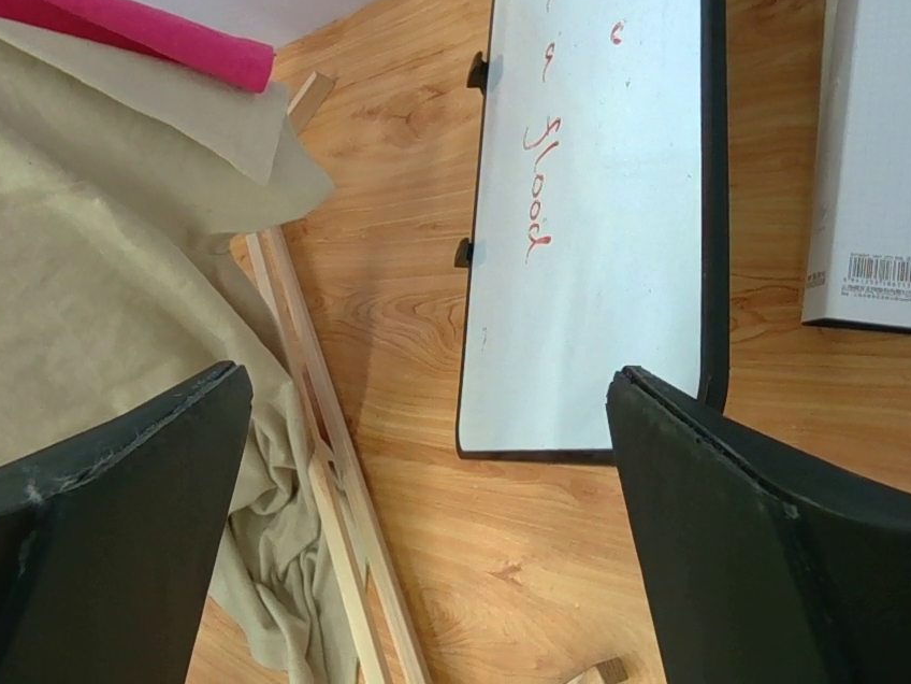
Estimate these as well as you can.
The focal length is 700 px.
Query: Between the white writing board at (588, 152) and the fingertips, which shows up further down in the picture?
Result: In the picture, the fingertips appear further down.
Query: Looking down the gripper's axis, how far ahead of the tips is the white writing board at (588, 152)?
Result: 144 mm from the fingertips.
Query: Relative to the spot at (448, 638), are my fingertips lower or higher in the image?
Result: The fingertips are higher in the image.
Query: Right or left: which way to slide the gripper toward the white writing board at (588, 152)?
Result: That's right.
